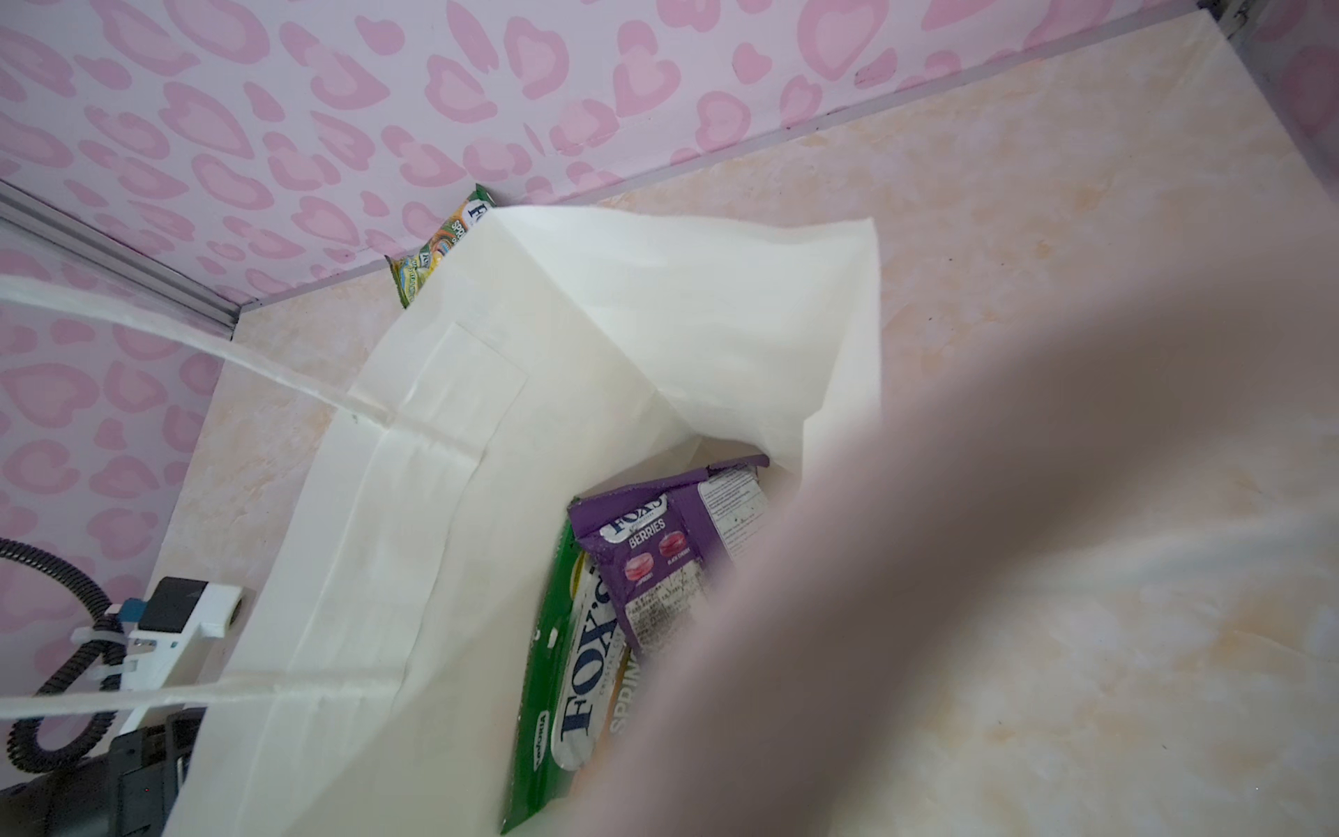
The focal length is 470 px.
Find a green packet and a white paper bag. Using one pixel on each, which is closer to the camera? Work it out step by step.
Green packet: at (411, 268), depth: about 53.5 cm
White paper bag: at (597, 335), depth: about 19.6 cm
Comparison: 19.6 < 53.5
Closer to the camera: white paper bag
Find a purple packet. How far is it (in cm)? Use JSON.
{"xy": [657, 530], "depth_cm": 25.7}
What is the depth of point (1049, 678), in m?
0.27
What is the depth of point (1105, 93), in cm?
36.5
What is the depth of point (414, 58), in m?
0.42
